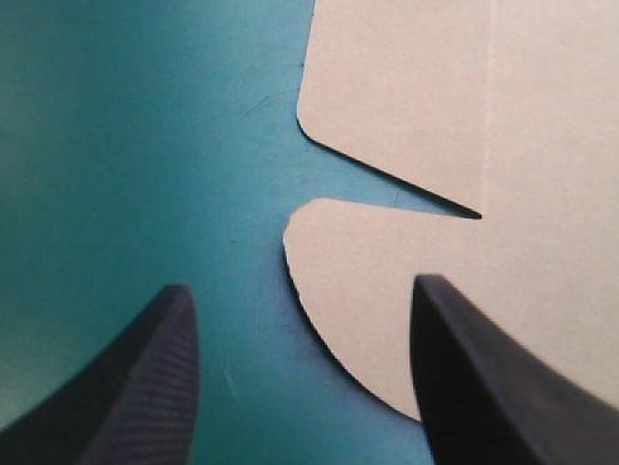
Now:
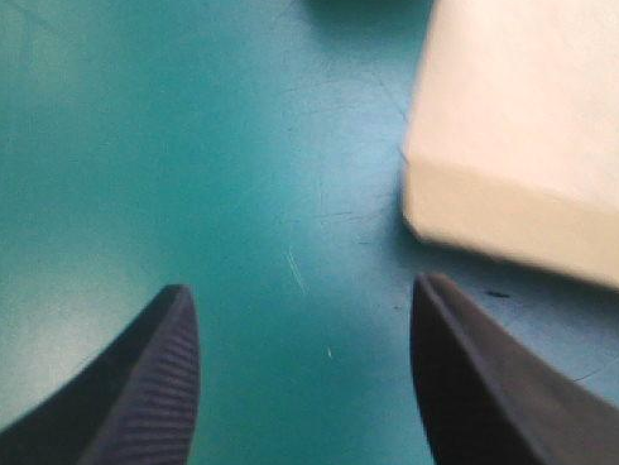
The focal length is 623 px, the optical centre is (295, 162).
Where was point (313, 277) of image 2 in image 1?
[249, 391]
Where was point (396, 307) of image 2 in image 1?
[328, 423]
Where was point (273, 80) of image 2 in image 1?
[219, 192]
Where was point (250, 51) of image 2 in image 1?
[199, 164]
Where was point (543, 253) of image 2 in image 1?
hidden
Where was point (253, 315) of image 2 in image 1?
hidden
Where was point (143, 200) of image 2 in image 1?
[83, 308]
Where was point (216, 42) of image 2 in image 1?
[167, 154]
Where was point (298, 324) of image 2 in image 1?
[232, 440]
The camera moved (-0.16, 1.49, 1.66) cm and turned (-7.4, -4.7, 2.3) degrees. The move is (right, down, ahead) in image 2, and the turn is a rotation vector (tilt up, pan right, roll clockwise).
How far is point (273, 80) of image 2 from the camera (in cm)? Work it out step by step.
In image 1: (219, 192)
Lens distortion: small
Without the rotation = (219, 192) rotated by (7.4, 4.7, -2.3) degrees = (270, 113)
Disparity in y = 113 - 80 = 33 px
Pixels from centre = 113 - 162 = -49 px
Depth = (focal length * move down - pixels from centre * move ahead) / disparity = (623 * 1.49 - (-49) * 1.66) / 33 = (928.27 - (-81.34)) / 33 = 1009.61 / 33 = 30.6 cm
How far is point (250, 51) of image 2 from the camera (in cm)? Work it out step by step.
In image 1: (199, 164)
Lens distortion: small
Without the rotation = (199, 164) rotated by (7.4, 4.7, -2.3) degrees = (249, 86)
Disparity in y = 86 - 51 = 35 px
Pixels from centre = 86 - 162 = -76 px
Depth = (focal length * move down - pixels from centre * move ahead) / disparity = (623 * 1.49 - (-76) * 1.66) / 35 = (928.27 - (-126.16)) / 35 = 1054.43 / 35 = 30.1 cm
